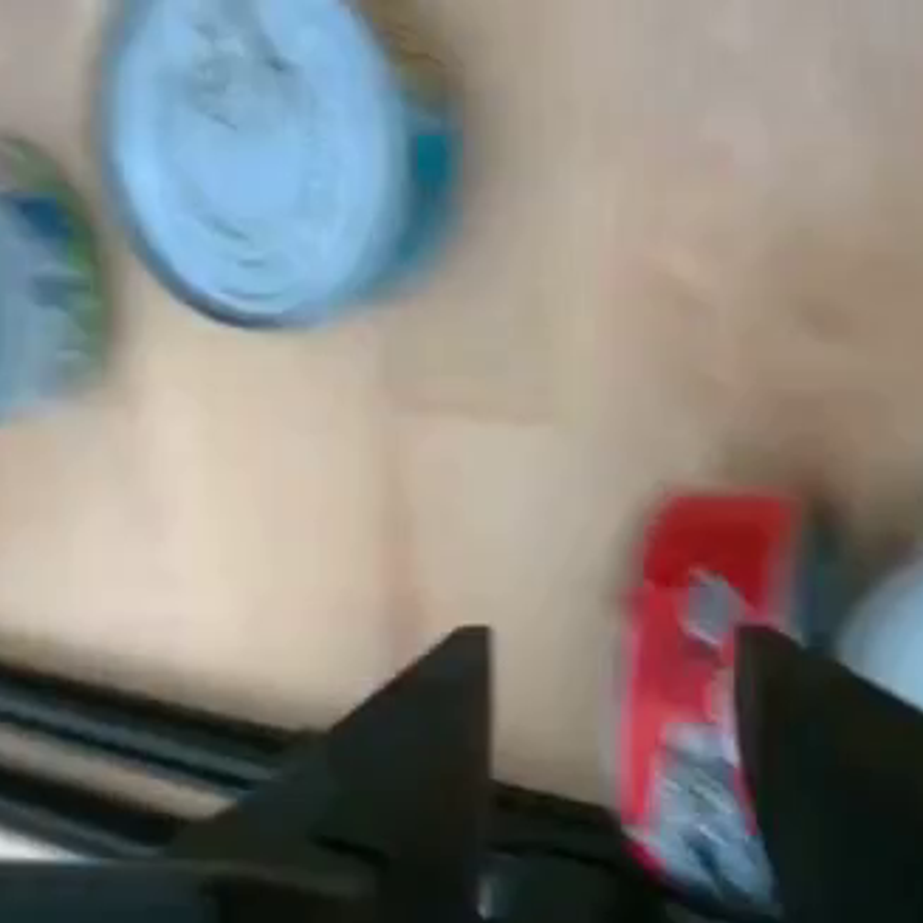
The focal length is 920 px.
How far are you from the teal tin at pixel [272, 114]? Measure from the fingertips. approx 161 millimeters
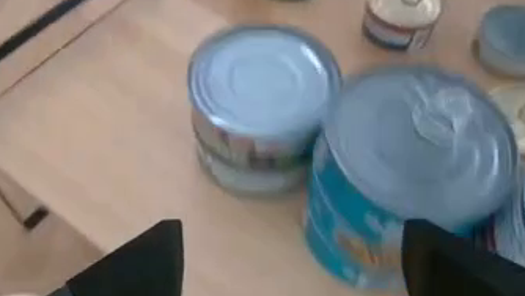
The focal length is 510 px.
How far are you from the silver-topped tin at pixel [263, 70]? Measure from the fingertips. approx 191 millimeters
